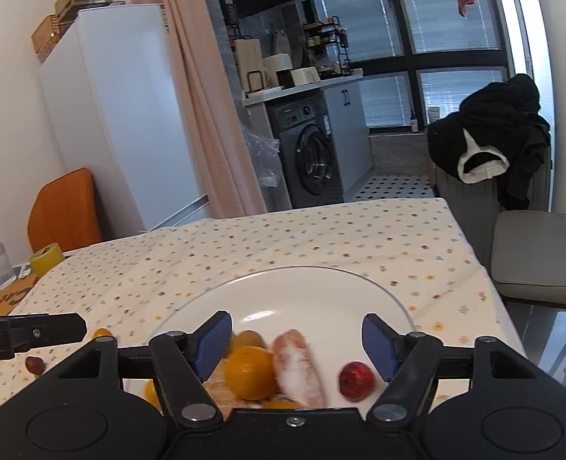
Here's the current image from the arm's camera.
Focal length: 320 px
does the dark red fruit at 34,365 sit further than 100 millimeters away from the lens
Yes
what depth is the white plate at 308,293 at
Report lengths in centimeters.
The white plate at 308,293 sits about 27.3 centimeters away.
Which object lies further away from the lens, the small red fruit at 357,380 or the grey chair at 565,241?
the grey chair
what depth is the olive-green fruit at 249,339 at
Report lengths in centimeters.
23.6 centimeters or so.
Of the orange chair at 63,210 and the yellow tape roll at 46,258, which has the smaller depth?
The nearer one is the yellow tape roll.
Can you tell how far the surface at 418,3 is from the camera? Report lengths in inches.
75.9 inches or so.
